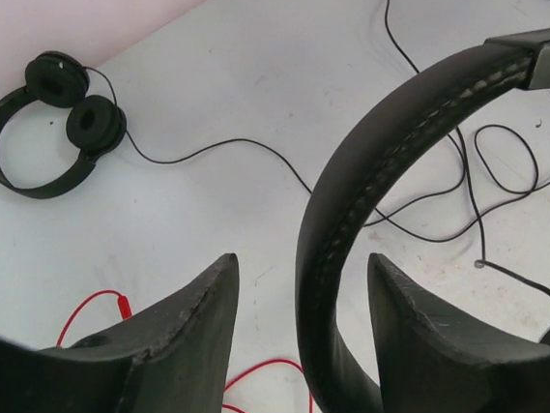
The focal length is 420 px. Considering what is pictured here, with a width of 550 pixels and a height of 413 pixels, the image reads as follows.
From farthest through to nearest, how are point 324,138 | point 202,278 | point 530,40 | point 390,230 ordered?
1. point 324,138
2. point 390,230
3. point 202,278
4. point 530,40

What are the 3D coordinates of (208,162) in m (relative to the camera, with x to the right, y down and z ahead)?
(-0.080, -0.054, 0.515)

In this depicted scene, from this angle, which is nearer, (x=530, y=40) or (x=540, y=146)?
(x=530, y=40)

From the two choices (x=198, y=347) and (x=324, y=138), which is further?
(x=324, y=138)

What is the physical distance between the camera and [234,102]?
1.782ft

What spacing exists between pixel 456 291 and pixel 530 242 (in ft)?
0.32

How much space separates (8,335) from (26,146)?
0.24 m

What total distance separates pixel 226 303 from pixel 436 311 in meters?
0.06

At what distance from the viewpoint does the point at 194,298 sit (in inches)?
3.97

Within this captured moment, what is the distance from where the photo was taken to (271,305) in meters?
0.43

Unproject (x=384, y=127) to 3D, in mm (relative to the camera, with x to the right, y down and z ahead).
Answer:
(24, -17, 88)

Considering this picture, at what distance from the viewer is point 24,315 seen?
47.8 centimetres

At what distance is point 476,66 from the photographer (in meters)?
0.08

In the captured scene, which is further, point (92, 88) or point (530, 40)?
point (92, 88)

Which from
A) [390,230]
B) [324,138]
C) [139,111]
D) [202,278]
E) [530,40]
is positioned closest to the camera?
[530,40]

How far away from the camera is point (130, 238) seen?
493 mm

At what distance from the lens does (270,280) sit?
44.5 cm

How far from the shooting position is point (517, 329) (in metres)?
0.38

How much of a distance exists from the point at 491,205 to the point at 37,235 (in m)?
0.52

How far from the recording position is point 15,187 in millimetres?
529

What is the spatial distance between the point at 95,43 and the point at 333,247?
60.4cm

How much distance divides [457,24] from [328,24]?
173mm

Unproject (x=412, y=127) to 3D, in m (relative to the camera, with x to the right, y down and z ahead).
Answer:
(0.028, -0.016, 0.083)
